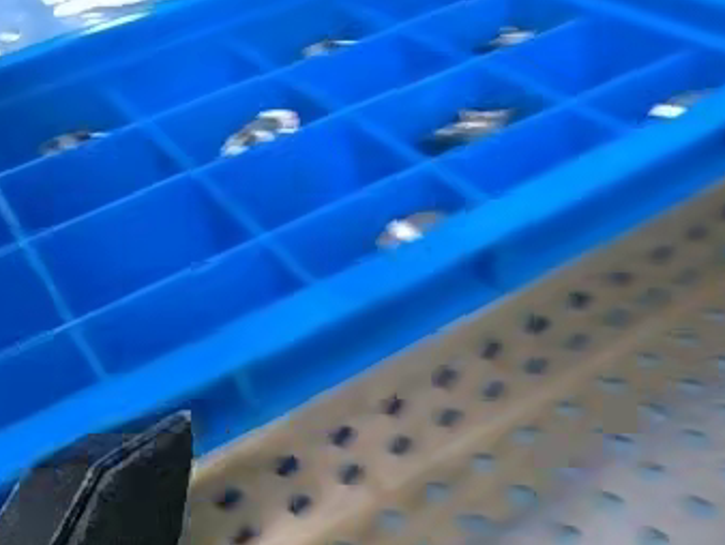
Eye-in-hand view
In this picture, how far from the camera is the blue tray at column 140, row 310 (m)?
Approximately 0.228 m
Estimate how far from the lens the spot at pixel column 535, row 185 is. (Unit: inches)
Approximately 8.3 in
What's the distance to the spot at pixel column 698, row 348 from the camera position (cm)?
Approximately 23.8 cm
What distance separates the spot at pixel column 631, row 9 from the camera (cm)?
Approximately 31.4 cm
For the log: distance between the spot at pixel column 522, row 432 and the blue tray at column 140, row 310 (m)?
Approximately 0.107 m
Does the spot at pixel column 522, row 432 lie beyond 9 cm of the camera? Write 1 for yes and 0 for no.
1
